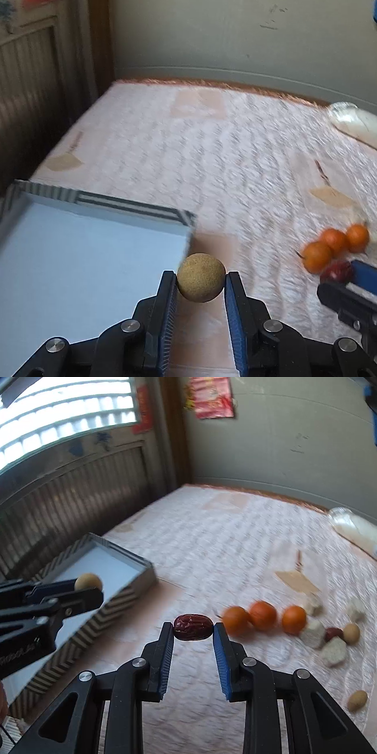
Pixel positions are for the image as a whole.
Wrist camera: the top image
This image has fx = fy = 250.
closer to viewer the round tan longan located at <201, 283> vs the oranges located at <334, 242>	round tan longan
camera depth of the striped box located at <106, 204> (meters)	0.241
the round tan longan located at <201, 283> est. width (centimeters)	2.4
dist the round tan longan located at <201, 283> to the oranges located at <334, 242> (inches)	7.2
